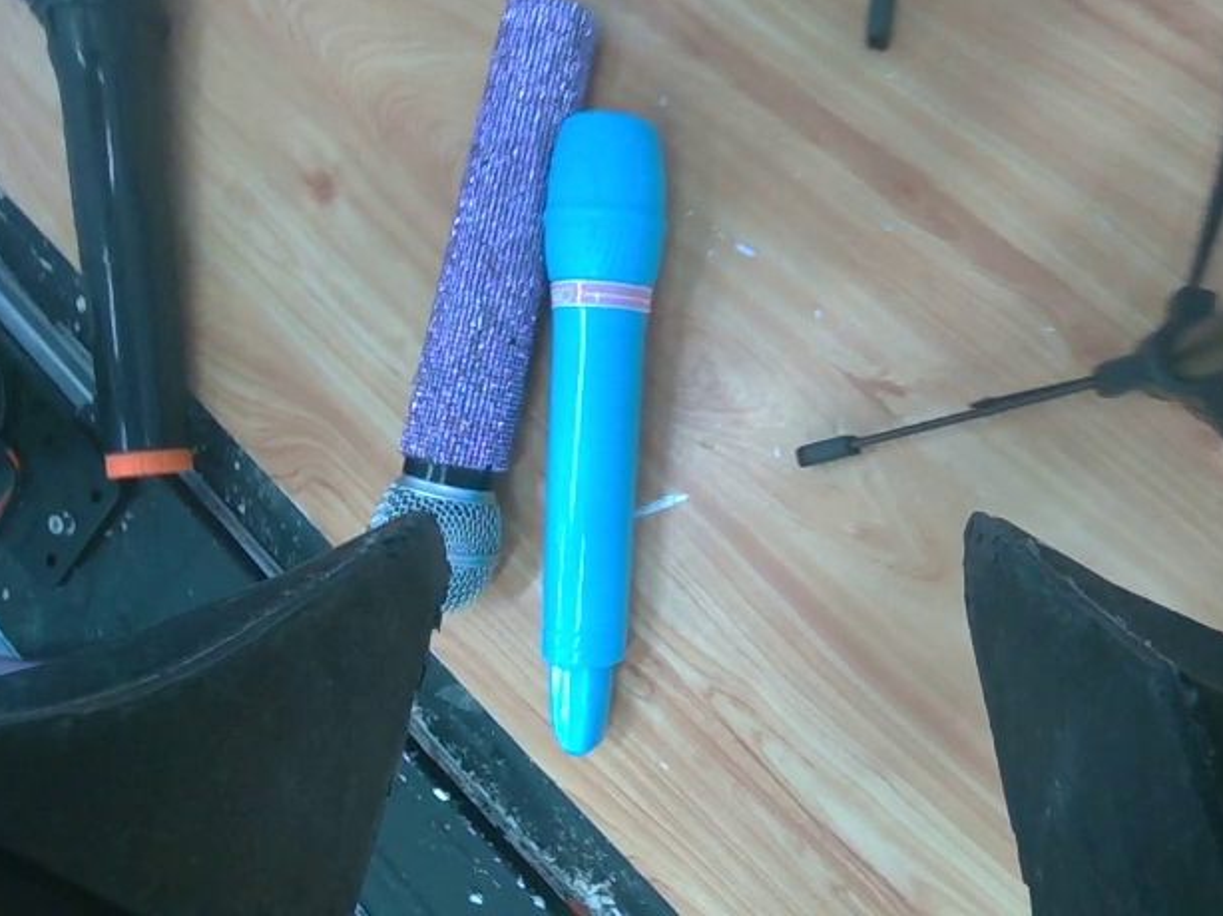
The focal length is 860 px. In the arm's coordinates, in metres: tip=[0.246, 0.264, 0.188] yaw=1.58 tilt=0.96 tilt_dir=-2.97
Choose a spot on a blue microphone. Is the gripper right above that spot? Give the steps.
Blue microphone: at (604, 210)
Where the gripper would land: (828, 512)
Offset right in the image ≈ -0.070 m
Offset up in the image ≈ 0.107 m
Image right, in the arm's axes = (cos(yaw), sin(yaw)) = (cos(1.58), sin(1.58)) = (-0.009, 1.000)
Image up, in the arm's axes = (-sin(yaw), cos(yaw)) = (-1.000, -0.009)
Move = offset right × image right + offset up × image up = -0.070 × (-0.009, 1.000) + 0.107 × (-1.000, -0.009) = (-0.106, -0.071) m
Target = tip + move = (0.246, 0.264) + (-0.106, -0.071) = (0.140, 0.193) m
Distance to move = √((-0.106)² + (-0.071)²) = 0.128 m
Lined up (within 0.02 m)? 0.128 ≥ 0.02, so no
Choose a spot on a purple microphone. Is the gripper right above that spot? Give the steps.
Purple microphone: at (492, 283)
Where the gripper would land: (828, 512)
Offset right in the image ≈ -0.118 m
Offset up in the image ≈ 0.086 m
Image right, in the arm's axes = (cos(yaw), sin(yaw)) = (cos(1.58), sin(1.58)) = (-0.009, 1.000)
Image up, in the arm's axes = (-sin(yaw), cos(yaw)) = (-1.000, -0.009)
Move = offset right × image right + offset up × image up = -0.118 × (-0.009, 1.000) + 0.086 × (-1.000, -0.009) = (-0.085, -0.119) m
Target = tip + move = (0.246, 0.264) + (-0.085, -0.119) = (0.161, 0.145) m
Distance to move = √((-0.085)² + (-0.119)²) = 0.146 m
Lined up (within 0.02 m)? 0.146 ≥ 0.02, so no
